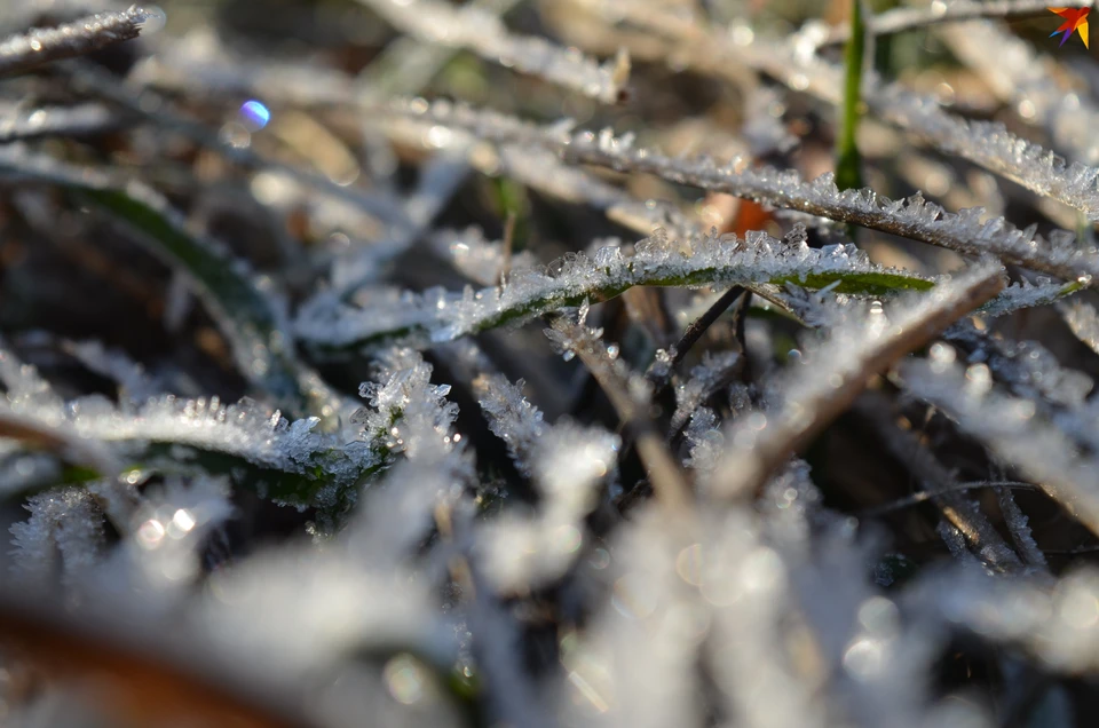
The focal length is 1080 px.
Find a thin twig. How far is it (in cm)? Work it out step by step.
Location: (840, 379)
Opposite edges: (710, 487), (996, 264)
Size in the image = sqrt((996 - 710)**2 + (487 - 264)**2) = 363 px
Physical size ~ 2.6 cm
Depth = focal length * physical size / size in the image = 1080 * 2.6 / 363 = 7.7 cm
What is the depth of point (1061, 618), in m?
0.068
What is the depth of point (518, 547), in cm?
7.4
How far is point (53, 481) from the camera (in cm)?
8.9
